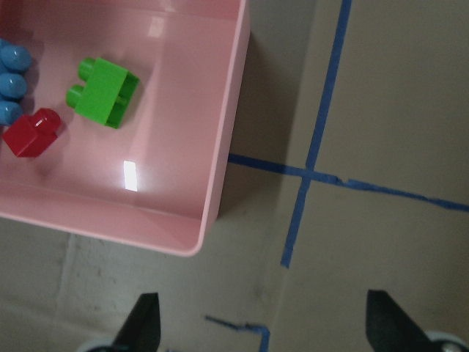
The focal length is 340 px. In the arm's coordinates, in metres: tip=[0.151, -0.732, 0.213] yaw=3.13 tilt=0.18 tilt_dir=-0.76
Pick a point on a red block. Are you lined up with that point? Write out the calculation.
Red block: pixel (28, 137)
Going straight down, the gripper lands at: (274, 231)
Gap right in the image: about -0.264 m
Gap up in the image: about 0.107 m
Image right, in the arm's axes = (cos(yaw), sin(yaw)) = (cos(3.13), sin(3.13)) = (-1.000, 0.012)
Image up, in the arm's axes = (-sin(yaw), cos(yaw)) = (-0.012, -1.000)
Move = gap right * image right + gap up * image up = -0.264 * (-1.000, 0.012) + 0.107 * (-0.012, -1.000) = (0.263, -0.110) m
New position = tip + move = (0.151, -0.732) + (0.263, -0.110) = (0.414, -0.842) m
Length of the move = sqrt(0.263^2 + (-0.110)^2) = 0.285 m
Lined up (within 0.02 m)? 0.285 >= 0.02, so no
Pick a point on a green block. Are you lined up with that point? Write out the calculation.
Green block: pixel (103, 100)
Going straight down, the gripper lands at: (274, 231)
Gap right in the image: about -0.172 m
Gap up in the image: about 0.140 m
Image right, in the arm's axes = (cos(yaw), sin(yaw)) = (cos(3.13), sin(3.13)) = (-1.000, 0.012)
Image up, in the arm's axes = (-sin(yaw), cos(yaw)) = (-0.012, -1.000)
Move = gap right * image right + gap up * image up = -0.172 * (-1.000, 0.012) + 0.140 * (-0.012, -1.000) = (0.170, -0.142) m
New position = tip + move = (0.151, -0.732) + (0.170, -0.142) = (0.321, -0.874) m
Length of the move = sqrt(0.170^2 + (-0.142)^2) = 0.222 m
Lined up (within 0.02 m)? 0.222 >= 0.02, so no
